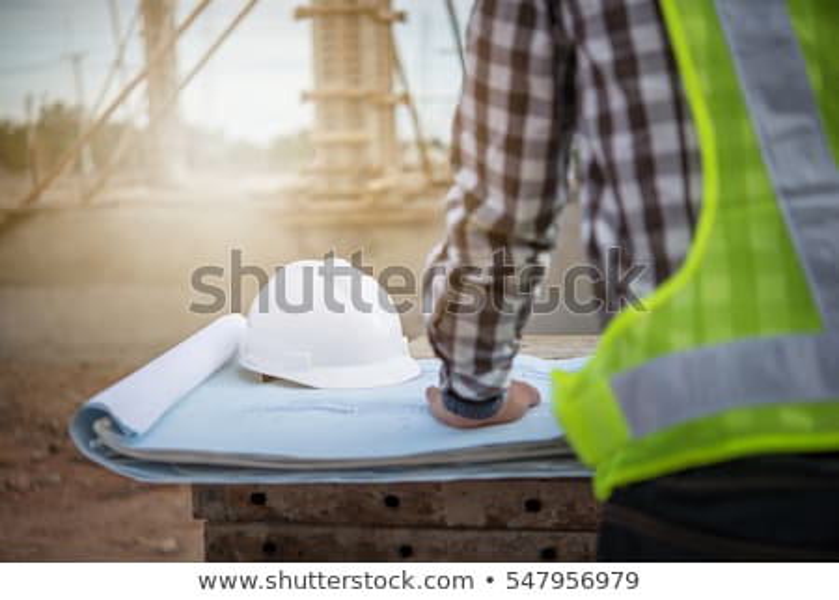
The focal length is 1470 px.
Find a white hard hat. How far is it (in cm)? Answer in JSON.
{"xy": [327, 328], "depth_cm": 237.5}
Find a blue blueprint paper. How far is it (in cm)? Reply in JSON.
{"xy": [321, 435], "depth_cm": 203.9}
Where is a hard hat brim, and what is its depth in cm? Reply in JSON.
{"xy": [345, 373], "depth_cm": 234.3}
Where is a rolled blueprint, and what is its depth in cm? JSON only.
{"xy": [168, 377], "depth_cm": 219.7}
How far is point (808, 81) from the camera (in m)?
1.441
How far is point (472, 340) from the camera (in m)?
1.761
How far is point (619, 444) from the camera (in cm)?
146.8
